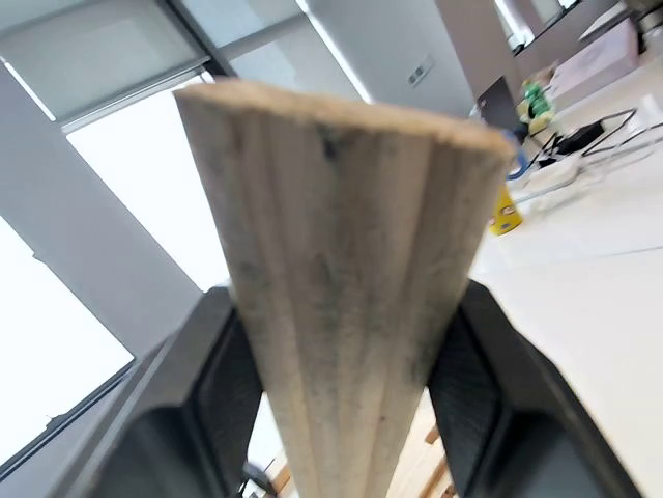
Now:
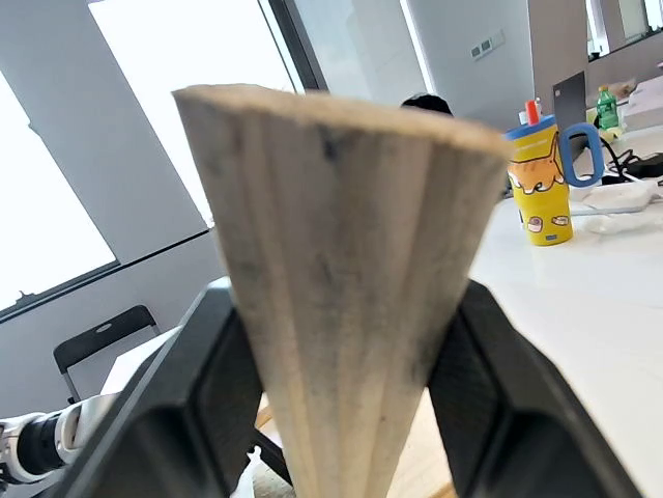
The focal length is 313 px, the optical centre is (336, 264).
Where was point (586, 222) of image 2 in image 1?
[530, 205]
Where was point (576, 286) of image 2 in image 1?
[530, 260]
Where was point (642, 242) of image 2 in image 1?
[575, 209]
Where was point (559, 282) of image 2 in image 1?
[518, 260]
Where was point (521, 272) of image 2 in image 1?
[489, 260]
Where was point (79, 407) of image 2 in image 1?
hidden
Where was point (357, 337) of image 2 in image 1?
moved
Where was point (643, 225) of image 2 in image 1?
[575, 195]
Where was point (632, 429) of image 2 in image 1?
[579, 354]
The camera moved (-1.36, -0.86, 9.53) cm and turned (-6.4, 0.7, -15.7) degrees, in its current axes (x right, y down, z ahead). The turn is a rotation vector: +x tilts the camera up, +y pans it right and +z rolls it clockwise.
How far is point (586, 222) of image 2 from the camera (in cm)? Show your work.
Match in image 1: (530, 205)
Lens distortion: small
Corrected for the turn = (530, 205) rotated by (6.4, -0.7, 15.7) degrees = (542, 224)
Disparity in x = 542 - 586 = -44 px
Pixels from centre = 542 - 336 = 206 px
Depth = (focal length * move right - pixels from centre * move ahead) / disparity = (313 * (-1.36) - 206 * 9.53) / (-44) = (-425.68 - 1963.18) / (-44) = -2388.86 / (-44) = 54.3 cm
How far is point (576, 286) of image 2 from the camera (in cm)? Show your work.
Match in image 1: (530, 260)
Lens distortion: small
Corrected for the turn = (530, 260) rotated by (6.4, -0.7, 15.7) degrees = (523, 277)
Disparity in x = 523 - 576 = -53 px
Pixels from centre = 523 - 336 = 187 px
Depth = (focal length * move right - pixels from centre * move ahead) / disparity = (313 * (-1.36) - 187 * 9.53) / (-53) = (-425.68 - 1782.11) / (-53) = -2207.79 / (-53) = 41.7 cm
